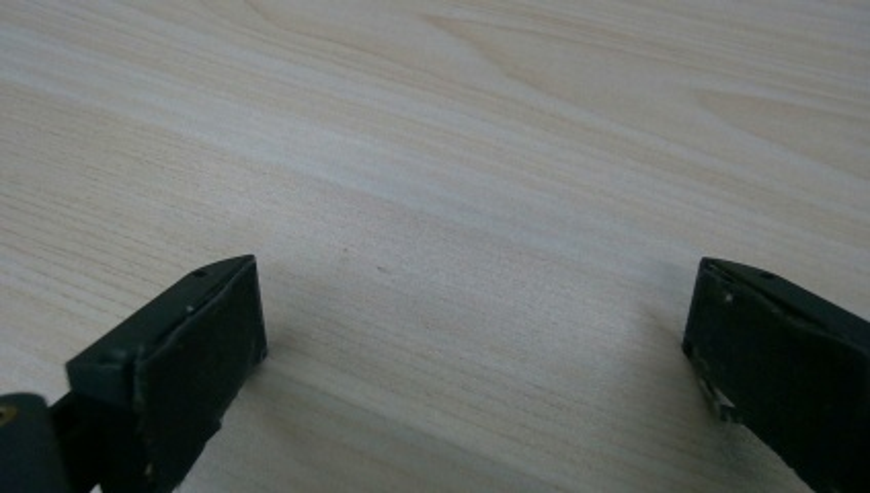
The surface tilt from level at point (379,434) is 0 deg.
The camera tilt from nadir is 26 deg.
